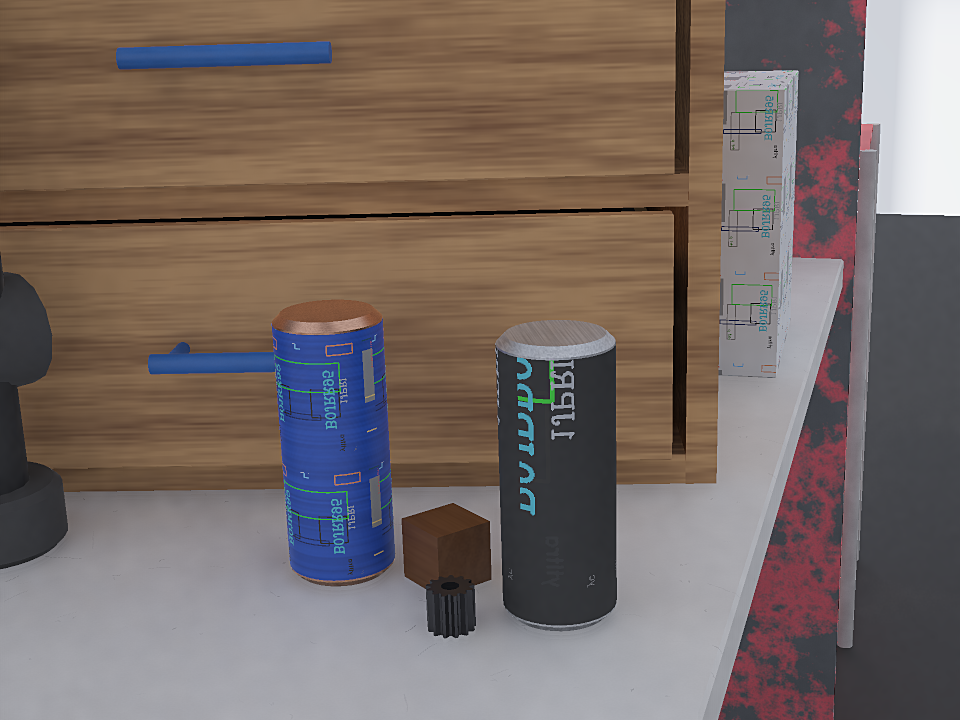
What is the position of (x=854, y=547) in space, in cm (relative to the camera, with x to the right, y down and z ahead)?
(52.1, 26.1, 188.2)

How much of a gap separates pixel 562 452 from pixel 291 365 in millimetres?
139

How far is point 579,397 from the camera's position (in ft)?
1.900

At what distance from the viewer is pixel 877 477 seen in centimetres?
254.9

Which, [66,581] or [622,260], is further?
[622,260]

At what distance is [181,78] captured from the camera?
71.7 centimetres

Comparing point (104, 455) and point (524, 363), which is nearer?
point (524, 363)

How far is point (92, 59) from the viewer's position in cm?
71.7

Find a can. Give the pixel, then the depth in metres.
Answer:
[334, 440], 0.640 metres

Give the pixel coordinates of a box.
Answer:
(757,220)

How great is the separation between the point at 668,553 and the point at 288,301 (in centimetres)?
24.8

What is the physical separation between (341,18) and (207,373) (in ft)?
0.691

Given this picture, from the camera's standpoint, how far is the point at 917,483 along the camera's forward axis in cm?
251.4

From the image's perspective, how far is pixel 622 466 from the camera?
2.561ft

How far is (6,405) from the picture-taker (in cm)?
69.7

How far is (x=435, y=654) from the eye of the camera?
59.6 cm

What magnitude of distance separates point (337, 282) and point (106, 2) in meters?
0.189

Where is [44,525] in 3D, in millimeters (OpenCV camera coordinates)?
(-227, 86, 706)

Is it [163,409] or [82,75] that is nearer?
[82,75]
